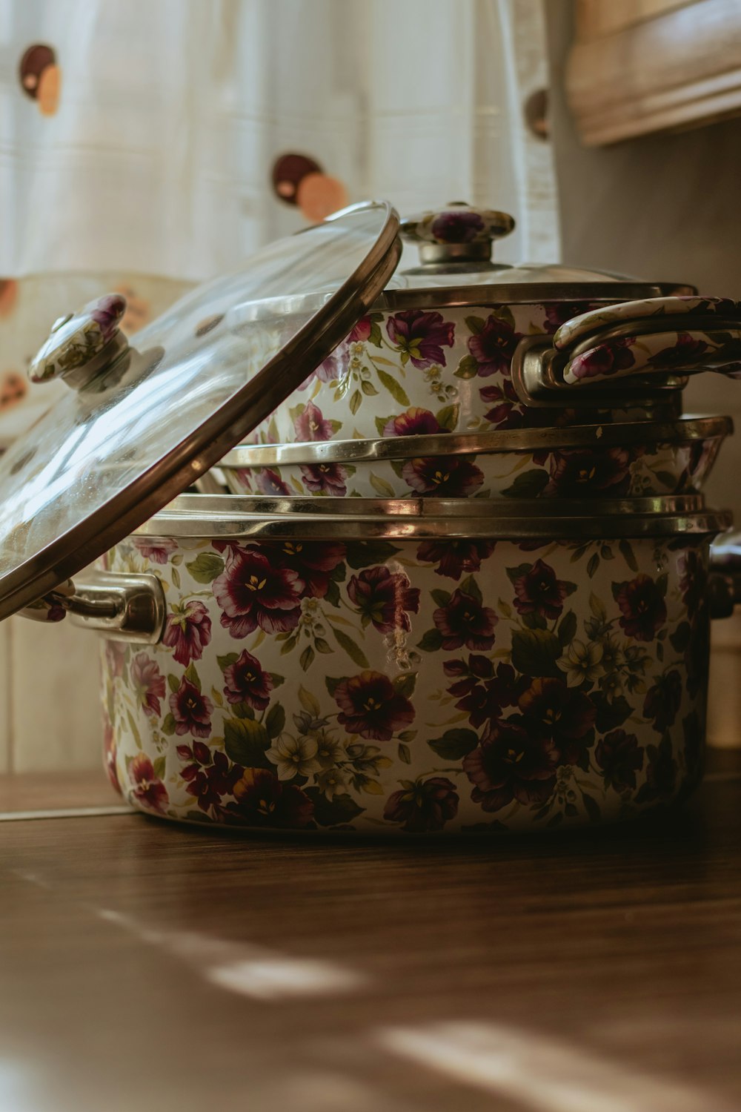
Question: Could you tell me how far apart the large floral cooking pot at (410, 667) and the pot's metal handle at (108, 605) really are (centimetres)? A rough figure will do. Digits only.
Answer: 13

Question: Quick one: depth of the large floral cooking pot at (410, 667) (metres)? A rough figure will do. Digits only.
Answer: 0.80

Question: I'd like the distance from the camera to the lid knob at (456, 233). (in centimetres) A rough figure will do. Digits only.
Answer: 88

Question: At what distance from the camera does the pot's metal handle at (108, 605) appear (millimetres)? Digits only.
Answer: 835

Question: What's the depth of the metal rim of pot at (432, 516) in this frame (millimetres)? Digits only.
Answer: 788

